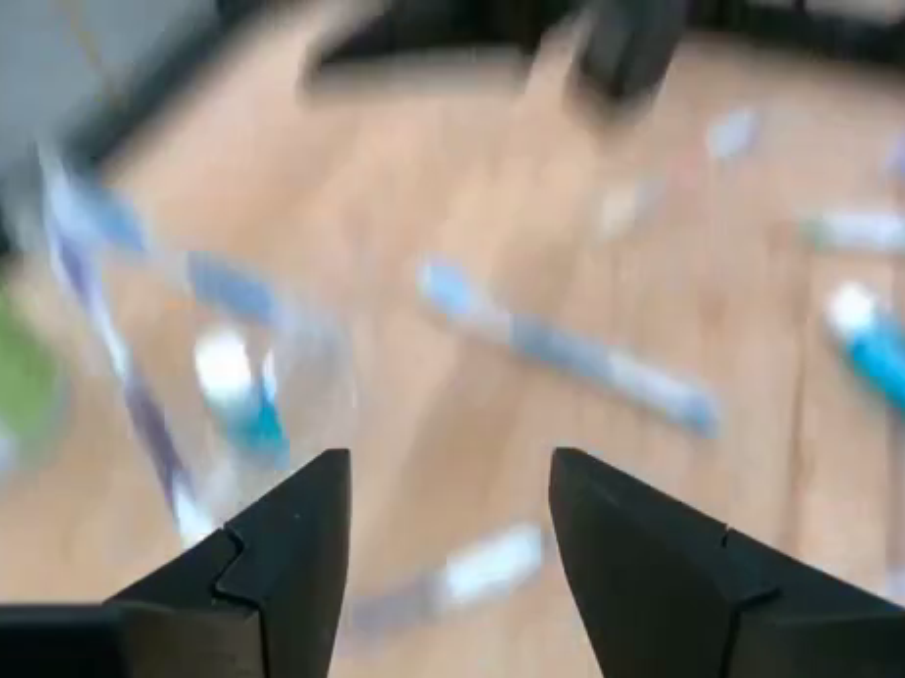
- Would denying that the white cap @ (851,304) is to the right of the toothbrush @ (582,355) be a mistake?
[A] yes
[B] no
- [A]
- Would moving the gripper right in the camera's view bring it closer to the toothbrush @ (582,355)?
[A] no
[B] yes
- [B]
